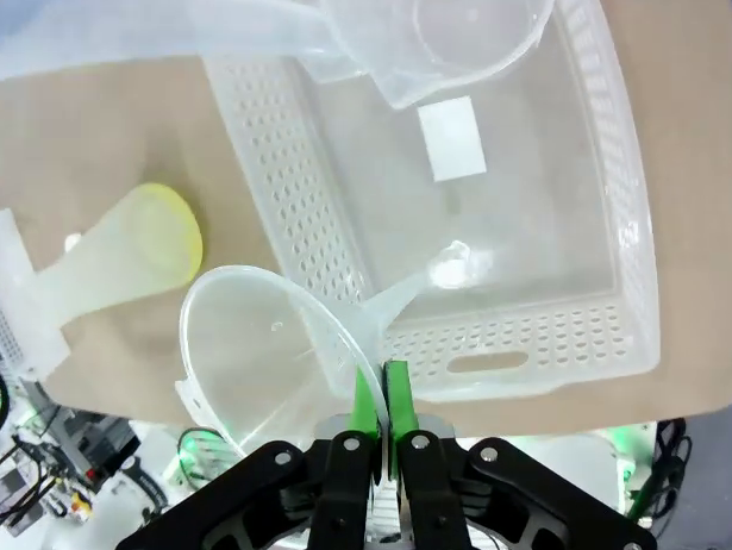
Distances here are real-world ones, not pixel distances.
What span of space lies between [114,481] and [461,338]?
0.804 m

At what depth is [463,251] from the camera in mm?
300

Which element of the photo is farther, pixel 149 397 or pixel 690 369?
pixel 149 397

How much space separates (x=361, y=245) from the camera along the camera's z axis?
12.87 inches

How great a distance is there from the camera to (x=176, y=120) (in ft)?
1.119

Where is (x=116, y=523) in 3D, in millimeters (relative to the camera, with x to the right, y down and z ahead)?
(-478, 472, 624)

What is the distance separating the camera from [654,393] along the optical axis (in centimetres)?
28.4

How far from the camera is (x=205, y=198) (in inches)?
14.31

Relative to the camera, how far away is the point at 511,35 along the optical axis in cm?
22.9

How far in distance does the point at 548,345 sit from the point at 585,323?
3.3cm

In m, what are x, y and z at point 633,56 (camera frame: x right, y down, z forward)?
(0.165, -0.135, 0.205)

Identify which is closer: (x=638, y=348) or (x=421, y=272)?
(x=638, y=348)

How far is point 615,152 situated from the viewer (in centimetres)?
19.7

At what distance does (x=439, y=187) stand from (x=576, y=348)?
139mm

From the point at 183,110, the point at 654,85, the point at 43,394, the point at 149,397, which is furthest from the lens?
the point at 43,394

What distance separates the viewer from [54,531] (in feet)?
1.863

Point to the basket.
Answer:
(629, 224)

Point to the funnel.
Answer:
(266, 356)

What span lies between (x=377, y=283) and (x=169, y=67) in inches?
10.39
